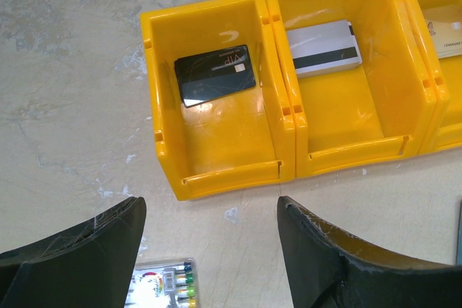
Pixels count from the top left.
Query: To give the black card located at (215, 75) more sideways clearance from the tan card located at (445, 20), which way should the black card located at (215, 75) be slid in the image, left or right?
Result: left
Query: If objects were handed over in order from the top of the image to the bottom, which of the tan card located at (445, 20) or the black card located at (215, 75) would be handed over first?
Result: the tan card
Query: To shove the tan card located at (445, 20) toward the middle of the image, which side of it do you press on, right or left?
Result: right
